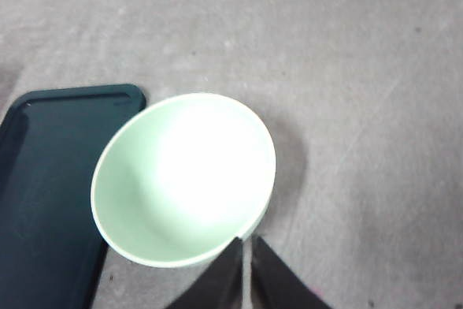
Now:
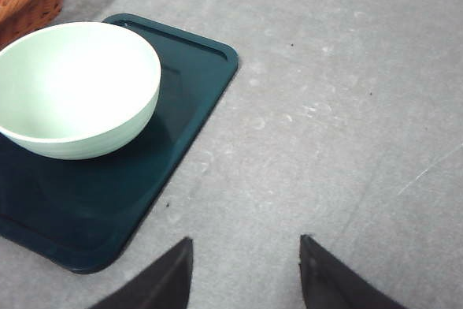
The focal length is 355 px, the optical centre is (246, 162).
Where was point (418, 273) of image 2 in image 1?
[374, 253]
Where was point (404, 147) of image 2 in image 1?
[330, 118]
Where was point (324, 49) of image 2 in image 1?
[227, 43]
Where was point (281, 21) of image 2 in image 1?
[177, 32]
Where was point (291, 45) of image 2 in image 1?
[193, 54]
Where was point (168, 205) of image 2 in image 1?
[111, 278]
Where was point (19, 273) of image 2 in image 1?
out of view
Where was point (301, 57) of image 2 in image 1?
[205, 63]
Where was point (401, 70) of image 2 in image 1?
[309, 32]
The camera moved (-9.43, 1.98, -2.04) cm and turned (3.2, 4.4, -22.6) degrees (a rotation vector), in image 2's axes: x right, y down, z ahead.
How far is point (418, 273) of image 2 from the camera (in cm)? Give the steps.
Match in image 1: (374, 253)
Lens distortion: small
With the camera's turn undone = (374, 253) rotated by (-3.2, -4.4, 22.6) degrees = (299, 309)
Parallax in x = 299 - 418 = -119 px
Pixels from centre = 299 - 246 = 53 px
Depth = (focal length × move right - pixels from centre × move ahead) / parallax = (355 × (-9.43) - 53 × (-2.04)) / (-119) = (-3347.65 - (-108.12)) / (-119) = -3239.53 / (-119) = 27.2 cm
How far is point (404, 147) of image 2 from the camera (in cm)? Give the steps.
Match in image 1: (330, 118)
Lens distortion: small
With the camera's turn undone = (330, 118) rotated by (-3.2, -4.4, 22.6) degrees = (309, 168)
Parallax in x = 309 - 404 = -95 px
Pixels from centre = 309 - 246 = 63 px
Depth = (focal length × move right - pixels from centre × move ahead) / parallax = (355 × (-9.43) - 63 × (-2.04)) / (-95) = (-3347.65 - (-128.52)) / (-95) = -3219.13 / (-95) = 33.9 cm
